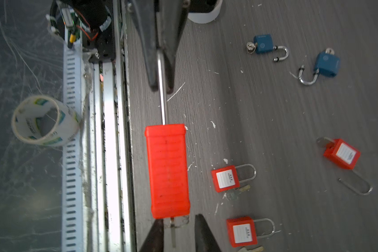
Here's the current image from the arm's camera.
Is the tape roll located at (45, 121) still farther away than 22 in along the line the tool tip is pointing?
No

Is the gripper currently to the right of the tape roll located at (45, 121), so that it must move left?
Yes

